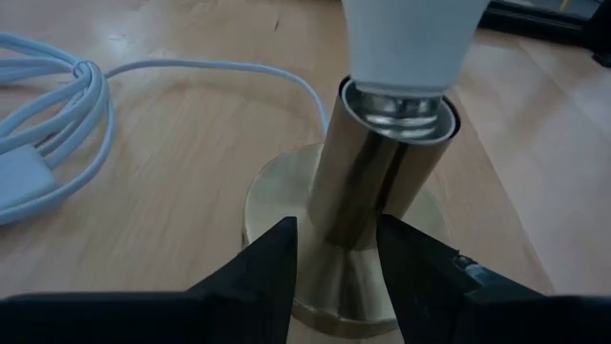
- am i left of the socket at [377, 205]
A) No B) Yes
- B)
